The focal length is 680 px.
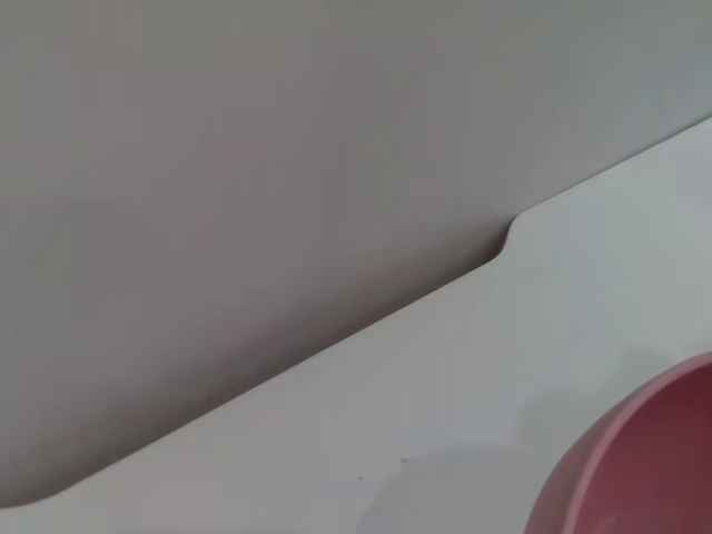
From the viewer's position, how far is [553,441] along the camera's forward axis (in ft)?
1.182

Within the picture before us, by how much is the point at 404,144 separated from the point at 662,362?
0.202 metres

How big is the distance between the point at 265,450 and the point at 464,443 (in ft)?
0.340

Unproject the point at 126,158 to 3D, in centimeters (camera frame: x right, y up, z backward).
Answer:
(-8.5, 4.3, -26.1)

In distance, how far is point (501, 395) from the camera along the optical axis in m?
0.380

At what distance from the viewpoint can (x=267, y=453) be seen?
0.347 m

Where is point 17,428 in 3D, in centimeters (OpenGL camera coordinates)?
(-15.3, -7.4, -31.7)

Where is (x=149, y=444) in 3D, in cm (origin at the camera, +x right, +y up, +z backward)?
(-10.2, -9.0, -35.0)

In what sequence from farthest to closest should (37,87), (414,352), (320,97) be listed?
(414,352)
(320,97)
(37,87)

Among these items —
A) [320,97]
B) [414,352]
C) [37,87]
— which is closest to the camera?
[37,87]

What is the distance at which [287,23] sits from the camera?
267 millimetres

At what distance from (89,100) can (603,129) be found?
1.280 feet

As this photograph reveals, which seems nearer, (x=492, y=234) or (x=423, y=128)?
(x=423, y=128)

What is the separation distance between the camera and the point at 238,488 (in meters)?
0.331

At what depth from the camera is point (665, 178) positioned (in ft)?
1.787

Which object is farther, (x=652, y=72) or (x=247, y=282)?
(x=652, y=72)

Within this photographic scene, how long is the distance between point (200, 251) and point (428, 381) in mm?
151

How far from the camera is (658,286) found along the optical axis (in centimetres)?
45.3

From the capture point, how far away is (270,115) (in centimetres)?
29.2

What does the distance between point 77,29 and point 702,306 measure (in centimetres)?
39.8

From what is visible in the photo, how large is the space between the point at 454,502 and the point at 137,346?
0.564 ft

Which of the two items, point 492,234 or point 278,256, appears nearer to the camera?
point 278,256

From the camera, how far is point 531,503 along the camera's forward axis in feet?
1.093
